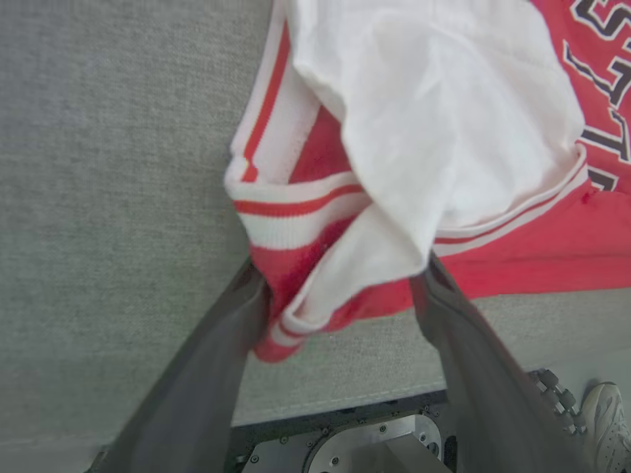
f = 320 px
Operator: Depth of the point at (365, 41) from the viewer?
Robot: Approximately 9.2 centimetres.
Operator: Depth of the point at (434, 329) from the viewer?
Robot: Approximately 8.0 centimetres.
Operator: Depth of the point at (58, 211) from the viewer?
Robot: Approximately 9.4 centimetres.
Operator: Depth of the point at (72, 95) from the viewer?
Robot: Approximately 9.0 centimetres.
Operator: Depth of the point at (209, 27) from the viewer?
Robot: Approximately 9.8 centimetres.
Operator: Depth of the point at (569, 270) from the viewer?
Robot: Approximately 16.7 centimetres.
